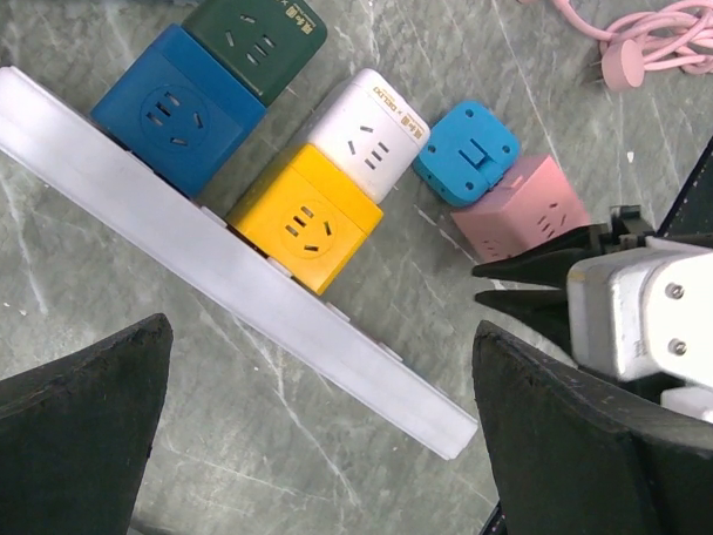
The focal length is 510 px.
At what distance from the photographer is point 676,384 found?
0.179 m

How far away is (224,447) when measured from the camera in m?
0.323

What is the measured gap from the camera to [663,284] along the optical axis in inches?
6.72

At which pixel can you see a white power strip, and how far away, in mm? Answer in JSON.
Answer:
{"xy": [199, 259], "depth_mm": 230}

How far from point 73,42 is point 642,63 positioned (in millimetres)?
400

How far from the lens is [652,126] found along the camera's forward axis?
0.461 metres

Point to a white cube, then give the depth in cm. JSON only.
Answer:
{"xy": [368, 147], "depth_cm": 28.4}

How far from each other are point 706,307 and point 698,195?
387 millimetres

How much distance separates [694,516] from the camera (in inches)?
2.28

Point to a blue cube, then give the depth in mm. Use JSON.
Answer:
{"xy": [177, 107], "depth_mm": 234}

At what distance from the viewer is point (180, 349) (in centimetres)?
30.7

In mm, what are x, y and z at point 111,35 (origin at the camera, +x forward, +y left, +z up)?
(277, 137, 129)

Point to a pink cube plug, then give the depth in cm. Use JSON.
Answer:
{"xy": [521, 212], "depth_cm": 32.8}

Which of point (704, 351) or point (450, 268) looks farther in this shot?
point (450, 268)

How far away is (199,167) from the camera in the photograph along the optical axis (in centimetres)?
24.2

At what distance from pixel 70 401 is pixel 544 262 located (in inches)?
9.70

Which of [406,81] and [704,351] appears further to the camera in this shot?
[406,81]

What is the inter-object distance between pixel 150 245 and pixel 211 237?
0.088 ft

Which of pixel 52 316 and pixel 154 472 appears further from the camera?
pixel 154 472

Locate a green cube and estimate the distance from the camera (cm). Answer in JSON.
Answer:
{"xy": [256, 31], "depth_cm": 25.2}

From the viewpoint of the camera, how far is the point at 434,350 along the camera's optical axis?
15.12 inches

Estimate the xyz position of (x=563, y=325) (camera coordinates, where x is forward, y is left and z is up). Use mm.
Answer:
(274, -111, -31)

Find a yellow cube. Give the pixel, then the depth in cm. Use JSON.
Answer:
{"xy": [307, 217], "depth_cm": 26.5}
